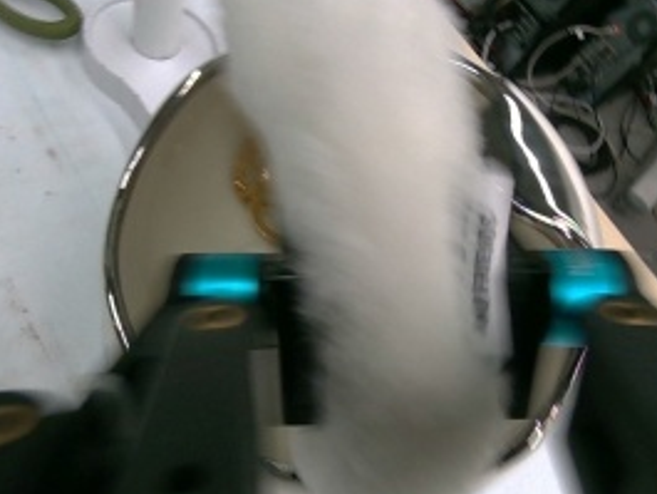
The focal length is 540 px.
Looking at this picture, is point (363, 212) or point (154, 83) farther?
point (154, 83)

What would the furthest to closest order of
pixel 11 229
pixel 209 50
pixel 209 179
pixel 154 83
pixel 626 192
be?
pixel 626 192 > pixel 209 50 > pixel 154 83 > pixel 11 229 > pixel 209 179

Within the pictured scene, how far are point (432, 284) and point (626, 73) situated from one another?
1662 mm

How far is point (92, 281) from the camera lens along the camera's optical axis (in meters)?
0.198

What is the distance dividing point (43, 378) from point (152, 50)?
14.3 cm

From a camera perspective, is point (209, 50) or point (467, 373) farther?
point (209, 50)

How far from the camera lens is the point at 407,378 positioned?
8.3cm

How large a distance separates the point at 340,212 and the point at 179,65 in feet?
0.615

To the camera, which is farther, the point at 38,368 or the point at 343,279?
the point at 38,368

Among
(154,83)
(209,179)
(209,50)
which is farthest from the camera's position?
(209,50)

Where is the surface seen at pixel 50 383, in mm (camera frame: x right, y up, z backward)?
(-91, -45, -178)

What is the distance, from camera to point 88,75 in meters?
0.240

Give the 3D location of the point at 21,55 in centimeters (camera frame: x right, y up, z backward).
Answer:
(-13.1, 8.1, -23.5)

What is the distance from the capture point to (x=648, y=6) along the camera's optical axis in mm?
1347

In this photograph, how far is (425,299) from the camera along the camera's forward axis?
85mm

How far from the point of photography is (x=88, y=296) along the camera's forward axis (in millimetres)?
195

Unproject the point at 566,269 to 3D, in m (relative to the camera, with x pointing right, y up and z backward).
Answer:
(0.041, -0.004, -0.091)

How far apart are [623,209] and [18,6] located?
1.438m

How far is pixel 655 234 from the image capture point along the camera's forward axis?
1370mm

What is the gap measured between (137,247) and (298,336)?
0.223 feet

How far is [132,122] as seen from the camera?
23.7cm

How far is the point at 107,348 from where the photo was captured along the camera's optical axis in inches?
7.41
